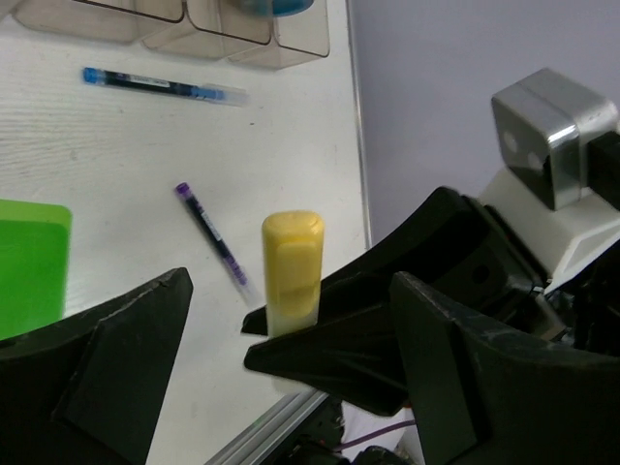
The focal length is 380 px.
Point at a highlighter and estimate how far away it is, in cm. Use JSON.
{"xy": [292, 271], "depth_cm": 14.9}
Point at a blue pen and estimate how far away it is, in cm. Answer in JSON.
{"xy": [160, 84], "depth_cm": 28.2}
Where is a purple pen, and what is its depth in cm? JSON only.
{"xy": [208, 232], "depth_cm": 32.8}
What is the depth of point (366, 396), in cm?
18.5
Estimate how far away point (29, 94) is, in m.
0.23
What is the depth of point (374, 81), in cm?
54.3
